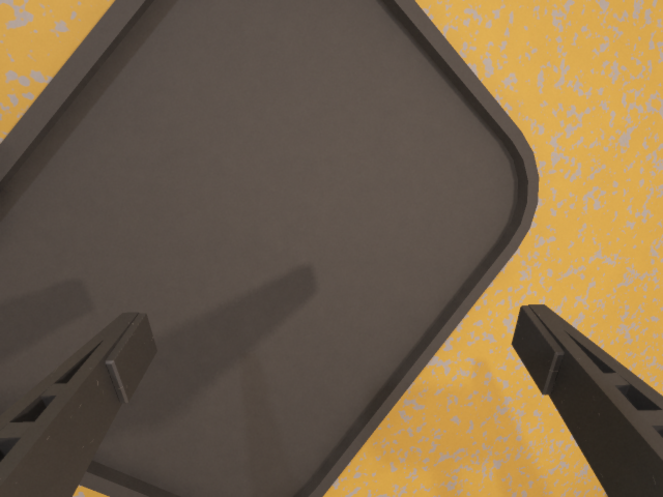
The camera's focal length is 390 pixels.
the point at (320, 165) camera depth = 181 mm
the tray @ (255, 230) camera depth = 179 mm
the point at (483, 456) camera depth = 255 mm
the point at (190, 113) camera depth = 161 mm
